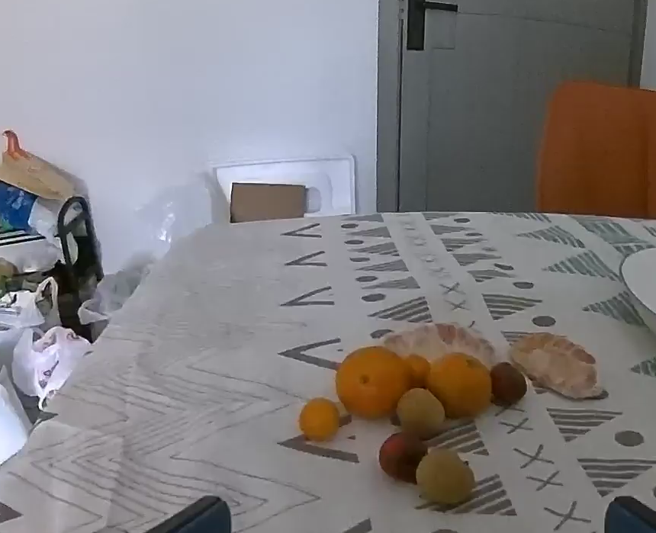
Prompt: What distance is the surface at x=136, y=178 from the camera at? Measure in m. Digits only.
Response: 1.9

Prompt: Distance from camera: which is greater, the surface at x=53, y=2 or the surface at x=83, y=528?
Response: surface at x=53, y=2

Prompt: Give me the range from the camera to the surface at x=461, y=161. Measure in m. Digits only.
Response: 1.8

